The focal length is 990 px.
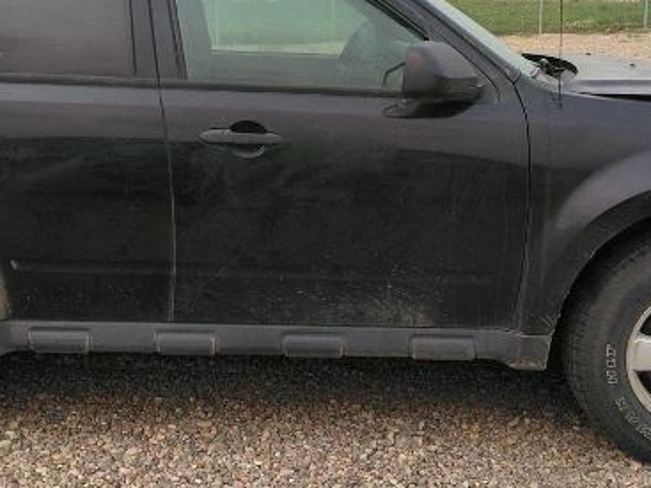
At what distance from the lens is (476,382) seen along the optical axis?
4.20 m

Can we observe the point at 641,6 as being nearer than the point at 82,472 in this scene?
No

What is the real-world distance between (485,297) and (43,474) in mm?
1590

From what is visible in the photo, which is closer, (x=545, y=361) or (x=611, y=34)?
(x=545, y=361)

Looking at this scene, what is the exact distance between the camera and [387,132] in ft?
10.7

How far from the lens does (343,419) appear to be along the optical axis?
382 cm

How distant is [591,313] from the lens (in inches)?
135

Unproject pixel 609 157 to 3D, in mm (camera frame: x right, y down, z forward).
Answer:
(913, -289, 3331)

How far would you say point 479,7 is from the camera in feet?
75.0

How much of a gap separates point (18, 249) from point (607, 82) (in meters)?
2.13

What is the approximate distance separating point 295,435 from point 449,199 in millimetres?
1048

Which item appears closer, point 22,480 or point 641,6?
point 22,480

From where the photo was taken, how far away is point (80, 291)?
334 centimetres

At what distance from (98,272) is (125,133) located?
483 mm

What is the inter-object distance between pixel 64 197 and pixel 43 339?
513 mm

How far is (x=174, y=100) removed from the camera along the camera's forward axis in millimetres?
3240

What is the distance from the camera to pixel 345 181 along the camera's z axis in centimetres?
328

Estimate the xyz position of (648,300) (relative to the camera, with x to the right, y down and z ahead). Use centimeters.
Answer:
(104, 17, 339)

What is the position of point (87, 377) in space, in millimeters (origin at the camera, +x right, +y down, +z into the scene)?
(-986, 549, 4104)

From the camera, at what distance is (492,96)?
3324mm

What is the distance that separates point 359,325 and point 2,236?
1236 mm
